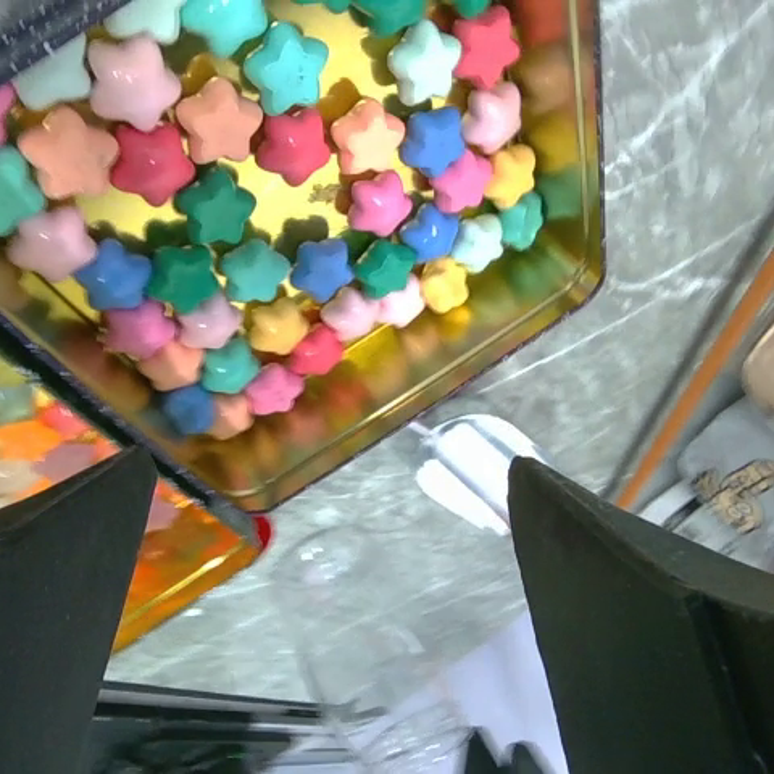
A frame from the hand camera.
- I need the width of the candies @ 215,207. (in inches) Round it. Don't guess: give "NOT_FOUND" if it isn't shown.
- 1 inch
